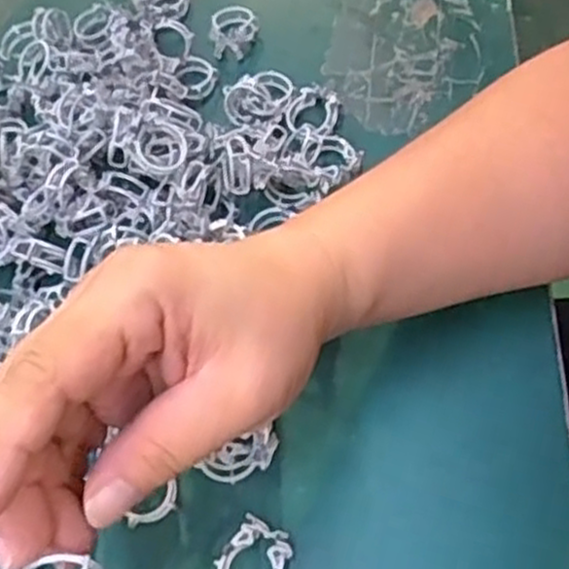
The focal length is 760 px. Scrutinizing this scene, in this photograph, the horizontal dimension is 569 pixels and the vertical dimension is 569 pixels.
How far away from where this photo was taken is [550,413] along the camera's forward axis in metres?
0.311

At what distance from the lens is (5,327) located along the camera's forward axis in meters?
0.342

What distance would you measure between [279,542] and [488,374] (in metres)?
0.109

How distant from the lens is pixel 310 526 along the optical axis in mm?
305

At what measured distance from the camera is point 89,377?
0.665 feet

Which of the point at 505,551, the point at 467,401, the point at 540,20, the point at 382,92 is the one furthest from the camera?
the point at 540,20

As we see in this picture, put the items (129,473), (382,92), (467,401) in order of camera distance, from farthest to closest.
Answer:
(382,92)
(467,401)
(129,473)

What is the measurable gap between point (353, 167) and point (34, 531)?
0.218m

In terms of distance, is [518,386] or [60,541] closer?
[60,541]

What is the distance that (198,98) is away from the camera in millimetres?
405

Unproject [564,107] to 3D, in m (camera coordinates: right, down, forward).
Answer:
(0.112, -0.071, 0.296)

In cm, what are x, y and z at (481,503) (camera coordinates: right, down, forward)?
(7.7, 8.5, 29.9)

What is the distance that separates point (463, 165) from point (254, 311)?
0.106 metres

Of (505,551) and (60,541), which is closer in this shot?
(60,541)

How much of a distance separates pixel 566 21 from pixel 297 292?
129.4 cm

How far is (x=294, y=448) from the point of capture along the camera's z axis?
319 millimetres

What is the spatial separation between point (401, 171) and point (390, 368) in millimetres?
88

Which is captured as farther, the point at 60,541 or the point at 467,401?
the point at 467,401

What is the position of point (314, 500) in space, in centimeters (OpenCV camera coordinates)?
(1.2, 8.5, 30.9)

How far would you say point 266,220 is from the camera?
0.363m

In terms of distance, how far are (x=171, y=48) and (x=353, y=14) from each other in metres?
0.104

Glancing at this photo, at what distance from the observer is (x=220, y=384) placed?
224mm

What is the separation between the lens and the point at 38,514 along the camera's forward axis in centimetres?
21.5
